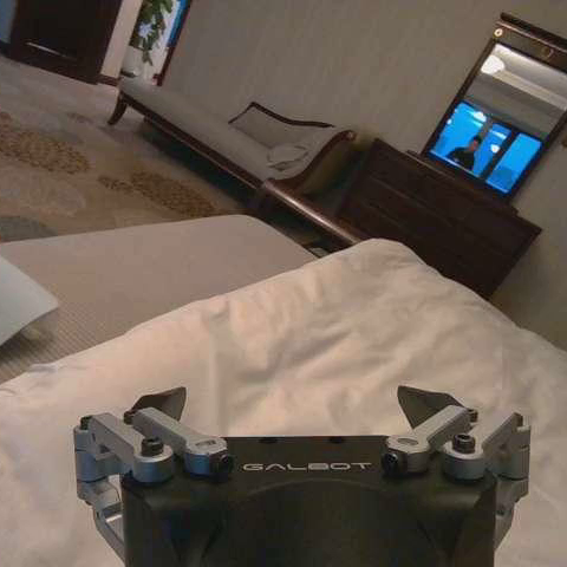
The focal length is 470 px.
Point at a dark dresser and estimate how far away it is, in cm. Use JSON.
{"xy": [467, 233], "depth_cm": 286.4}
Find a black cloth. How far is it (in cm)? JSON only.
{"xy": [461, 156], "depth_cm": 319.0}
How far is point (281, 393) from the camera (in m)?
0.60
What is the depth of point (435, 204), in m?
2.91
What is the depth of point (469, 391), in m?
0.84
